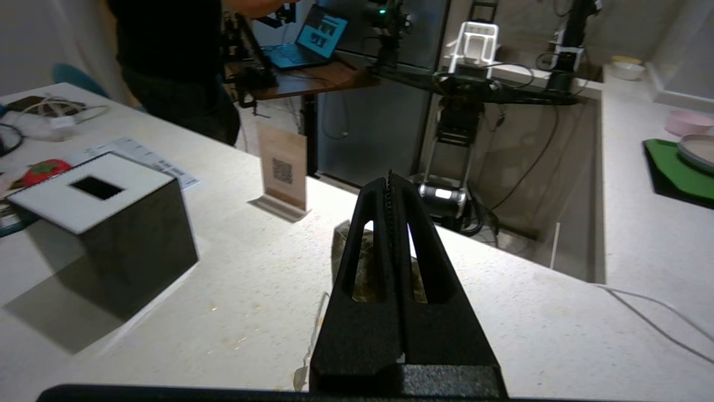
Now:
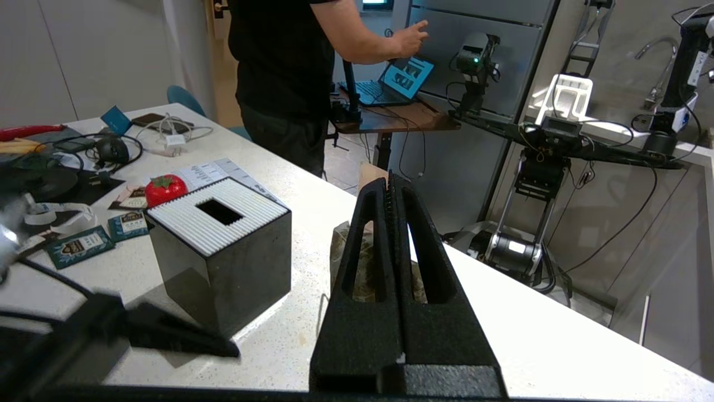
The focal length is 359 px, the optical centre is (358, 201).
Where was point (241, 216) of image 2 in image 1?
[120, 190]
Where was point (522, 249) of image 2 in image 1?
[448, 195]
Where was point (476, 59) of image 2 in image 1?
[382, 10]
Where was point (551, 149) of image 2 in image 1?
[465, 96]
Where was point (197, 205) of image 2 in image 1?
[70, 184]
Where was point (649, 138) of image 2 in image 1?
[550, 77]
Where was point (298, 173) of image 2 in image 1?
[207, 145]
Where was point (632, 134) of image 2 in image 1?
[533, 74]
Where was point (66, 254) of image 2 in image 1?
out of view
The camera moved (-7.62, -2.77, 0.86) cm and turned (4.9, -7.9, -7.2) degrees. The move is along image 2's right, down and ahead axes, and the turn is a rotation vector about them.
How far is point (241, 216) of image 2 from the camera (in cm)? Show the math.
In image 1: (120, 190)
Lens distortion: small
Without the rotation = (120, 190) rotated by (-4.9, 7.9, 7.2) degrees = (187, 196)
Parallax in x = 187 - 241 = -54 px
Pixels from centre = 187 - 358 = -171 px
Depth = (focal length * move right - pixels from centre * move ahead) / parallax = (359 * (-7.62) - (-171) * 0.86) / (-54) = (-2735.58 - (-147.06)) / (-54) = -2588.52 / (-54) = 47.9 cm
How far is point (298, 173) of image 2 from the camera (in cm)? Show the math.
In image 1: (207, 145)
Lens distortion: small
Without the rotation = (207, 145) rotated by (-4.9, 7.9, 7.2) degrees = (269, 163)
Parallax in x = 269 - 298 = -29 px
Pixels from centre = 269 - 358 = -89 px
Depth = (focal length * move right - pixels from centre * move ahead) / parallax = (359 * (-7.62) - (-89) * 0.86) / (-29) = (-2735.58 - (-76.54)) / (-29) = -2659.04 / (-29) = 91.7 cm
